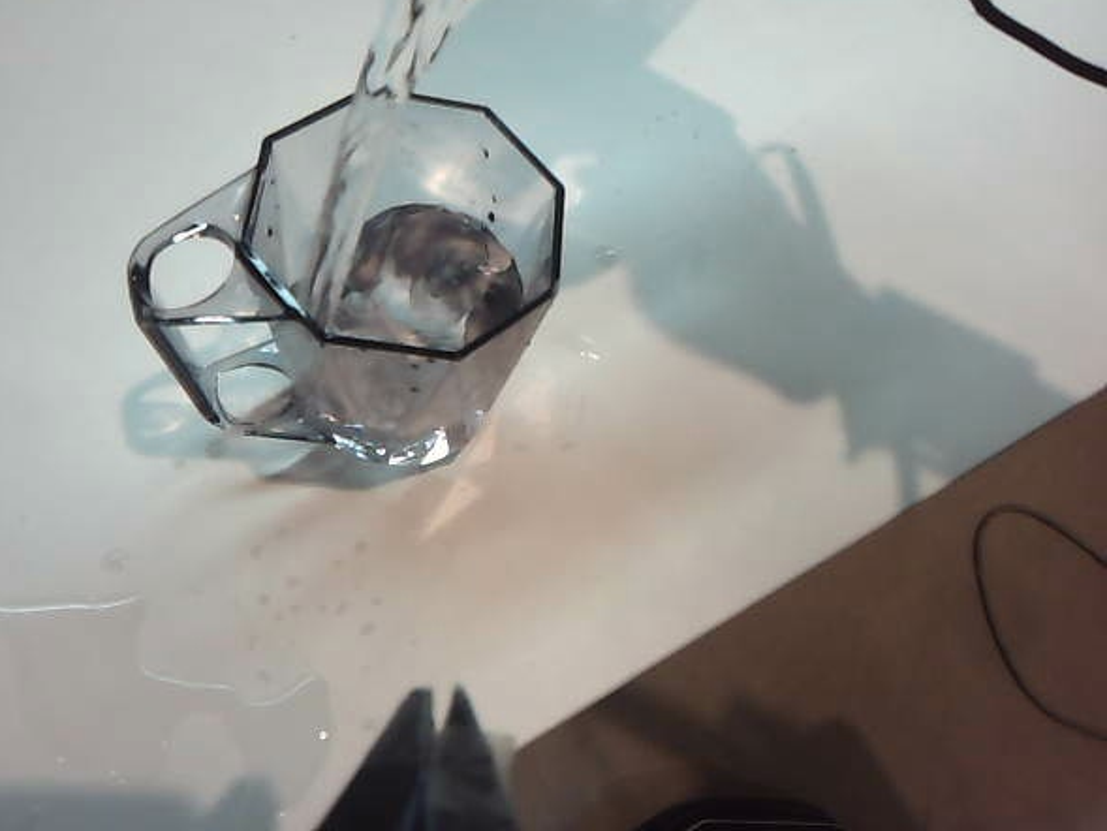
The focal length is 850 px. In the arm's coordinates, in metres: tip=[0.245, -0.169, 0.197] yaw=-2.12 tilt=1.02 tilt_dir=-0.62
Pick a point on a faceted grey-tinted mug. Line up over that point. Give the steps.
Faceted grey-tinted mug: pixel (395, 393)
Going straight down, the gripper lands at: (408, 805)
Gap right in the image ≈ -0.012 m
Gap up in the image ≈ 0.092 m
Image right, in the arm's axes = (cos(yaw), sin(yaw)) = (cos(-2.12), sin(-2.12)) = (-0.522, -0.853)
Image up, in the arm's axes = (-sin(yaw), cos(yaw)) = (0.853, -0.522)
Move = gap right * image right + gap up * image up = -0.012 * (-0.522, -0.853) + 0.092 * (0.853, -0.522) = (0.085, -0.038) m
New position = tip + move = (0.245, -0.169) + (0.085, -0.038) = (0.330, -0.207) m
Distance to move = sqrt(0.085^2 + (-0.038)^2) = 0.093 m
Lined up already (within 0.02 m)? 0.093 >= 0.02, so no
